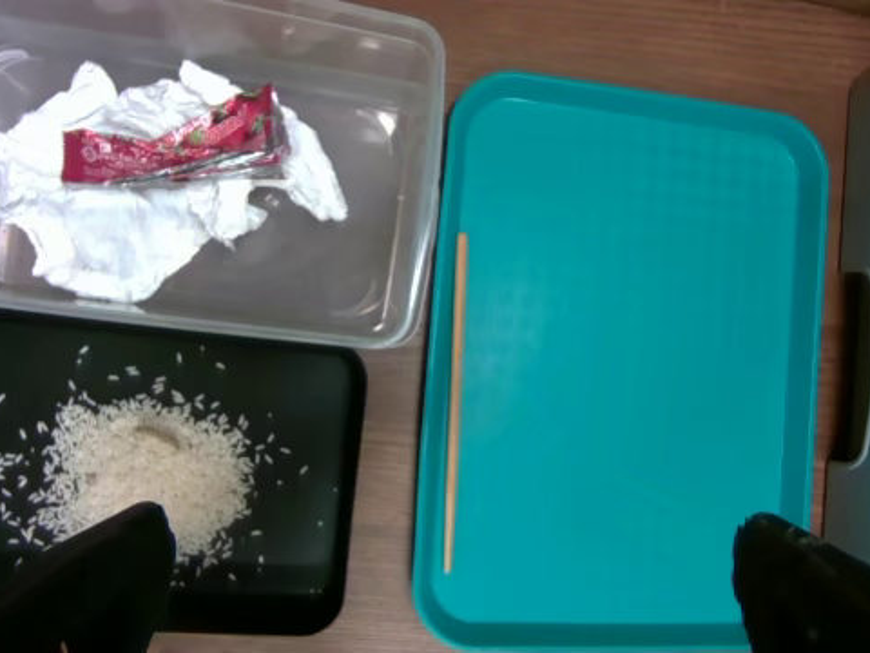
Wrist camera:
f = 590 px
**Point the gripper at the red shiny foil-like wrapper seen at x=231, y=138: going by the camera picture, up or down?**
Up

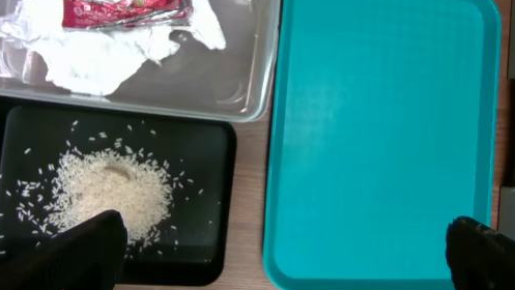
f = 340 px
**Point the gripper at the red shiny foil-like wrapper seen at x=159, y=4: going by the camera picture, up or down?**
Up

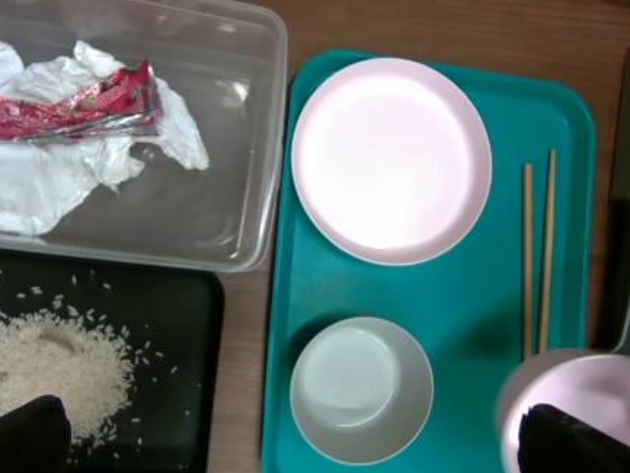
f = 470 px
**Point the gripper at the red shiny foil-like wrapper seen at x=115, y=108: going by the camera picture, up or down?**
Up

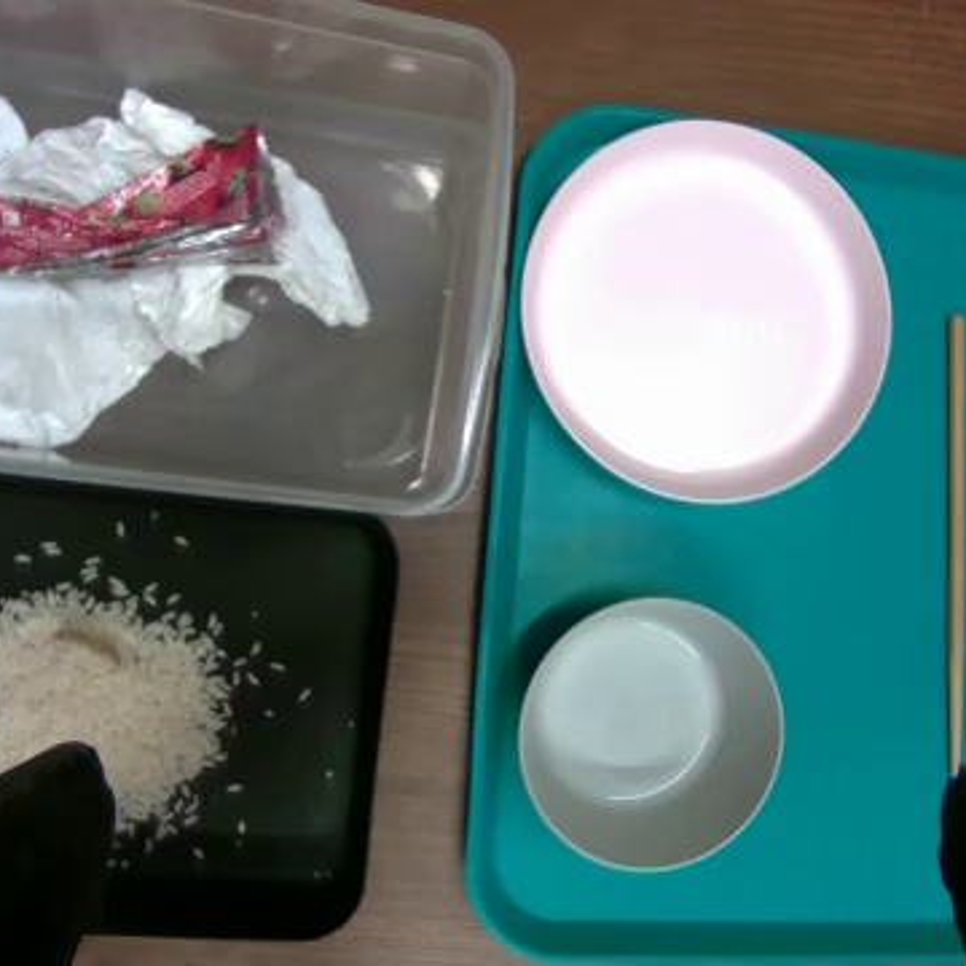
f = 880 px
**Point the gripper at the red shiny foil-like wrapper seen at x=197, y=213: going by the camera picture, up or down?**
Up

